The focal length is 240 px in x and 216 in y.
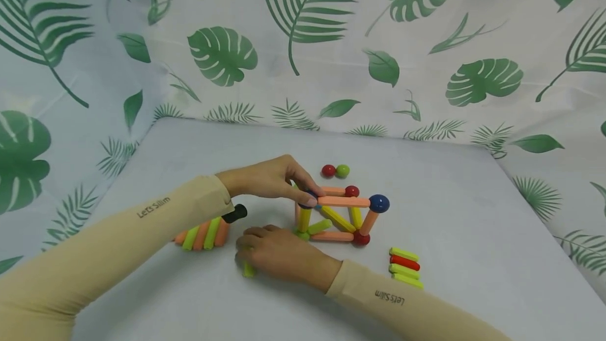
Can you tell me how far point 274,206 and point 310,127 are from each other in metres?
0.315

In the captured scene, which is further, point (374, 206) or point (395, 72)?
point (395, 72)

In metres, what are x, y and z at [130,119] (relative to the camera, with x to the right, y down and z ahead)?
(-0.398, -0.132, 0.537)

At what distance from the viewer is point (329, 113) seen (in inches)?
25.59

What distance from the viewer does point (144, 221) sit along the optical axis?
0.860 ft

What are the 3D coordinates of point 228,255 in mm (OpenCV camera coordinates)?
(-138, 175, 437)

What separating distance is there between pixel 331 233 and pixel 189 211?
0.272 metres

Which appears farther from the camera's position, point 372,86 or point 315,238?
point 372,86

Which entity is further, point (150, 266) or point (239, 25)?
point (239, 25)

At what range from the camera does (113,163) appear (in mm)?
498

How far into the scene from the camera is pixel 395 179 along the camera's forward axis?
2.088 feet

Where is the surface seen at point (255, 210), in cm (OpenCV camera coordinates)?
(-9.9, 9.2, 48.9)

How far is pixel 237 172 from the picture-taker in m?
0.333

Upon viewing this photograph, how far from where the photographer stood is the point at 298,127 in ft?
2.326

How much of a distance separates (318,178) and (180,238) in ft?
1.084

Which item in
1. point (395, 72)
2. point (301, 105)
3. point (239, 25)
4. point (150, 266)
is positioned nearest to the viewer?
point (150, 266)

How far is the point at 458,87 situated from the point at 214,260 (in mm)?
681

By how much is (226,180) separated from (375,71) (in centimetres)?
42.2

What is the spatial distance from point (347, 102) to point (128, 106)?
20.29 inches

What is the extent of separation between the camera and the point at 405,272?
1.468 feet

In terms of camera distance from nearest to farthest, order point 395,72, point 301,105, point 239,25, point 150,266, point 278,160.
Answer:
1. point 278,160
2. point 150,266
3. point 239,25
4. point 395,72
5. point 301,105

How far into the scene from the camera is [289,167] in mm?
359

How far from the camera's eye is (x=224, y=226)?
44.9 centimetres
